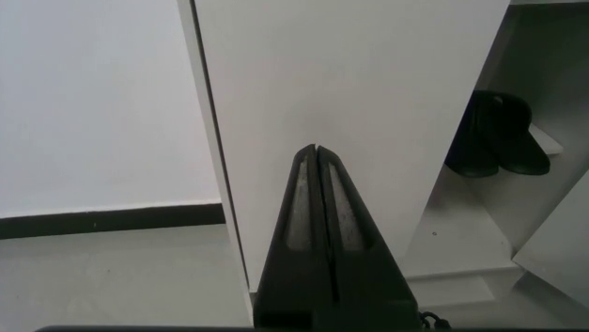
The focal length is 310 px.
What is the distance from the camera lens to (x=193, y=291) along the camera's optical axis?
29.22 inches

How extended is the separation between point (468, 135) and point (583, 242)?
25.8cm

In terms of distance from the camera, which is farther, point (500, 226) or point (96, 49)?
point (500, 226)

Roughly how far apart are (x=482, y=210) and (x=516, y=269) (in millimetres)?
146

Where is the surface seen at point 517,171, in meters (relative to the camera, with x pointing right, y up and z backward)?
(0.336, -0.009, -0.465)

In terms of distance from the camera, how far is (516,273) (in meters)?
0.644

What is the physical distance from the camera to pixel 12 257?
806mm

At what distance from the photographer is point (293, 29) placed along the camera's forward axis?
274 millimetres

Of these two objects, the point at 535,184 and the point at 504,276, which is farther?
the point at 504,276

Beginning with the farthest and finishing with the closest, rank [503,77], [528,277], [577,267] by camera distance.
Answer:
[528,277] > [503,77] > [577,267]

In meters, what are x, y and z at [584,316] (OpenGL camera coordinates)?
(0.670, -0.347, -0.711)

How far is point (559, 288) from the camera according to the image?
0.573 meters

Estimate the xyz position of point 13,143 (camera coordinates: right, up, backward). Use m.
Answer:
(-0.633, 0.051, -0.676)

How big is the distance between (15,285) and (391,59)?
998 millimetres

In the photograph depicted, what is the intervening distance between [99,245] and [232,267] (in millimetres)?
383

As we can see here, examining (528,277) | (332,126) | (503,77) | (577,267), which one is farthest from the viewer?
(528,277)

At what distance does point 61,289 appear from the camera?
74.3 centimetres

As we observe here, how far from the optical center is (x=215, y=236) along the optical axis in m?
0.856

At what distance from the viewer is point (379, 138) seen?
0.362 metres

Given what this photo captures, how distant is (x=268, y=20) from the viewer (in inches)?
10.47

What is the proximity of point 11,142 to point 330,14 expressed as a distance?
0.783m

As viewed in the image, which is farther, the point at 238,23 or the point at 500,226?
the point at 500,226

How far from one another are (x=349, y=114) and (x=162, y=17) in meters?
0.418
